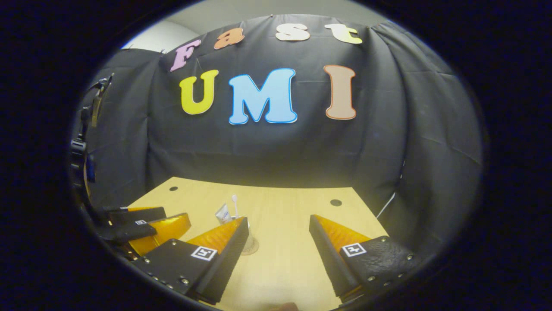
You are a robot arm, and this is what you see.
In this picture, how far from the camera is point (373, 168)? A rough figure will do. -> Approx. 560 mm.
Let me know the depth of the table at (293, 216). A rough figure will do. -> Approx. 478 mm.
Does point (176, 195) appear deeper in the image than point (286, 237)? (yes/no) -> Yes.
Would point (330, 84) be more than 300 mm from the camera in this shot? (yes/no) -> Yes.
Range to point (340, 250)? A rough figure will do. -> Approx. 72 mm.
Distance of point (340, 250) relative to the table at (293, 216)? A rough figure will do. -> Approx. 439 mm.
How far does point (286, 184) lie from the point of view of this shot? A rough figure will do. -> Approx. 718 mm.
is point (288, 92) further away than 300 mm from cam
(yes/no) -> Yes.
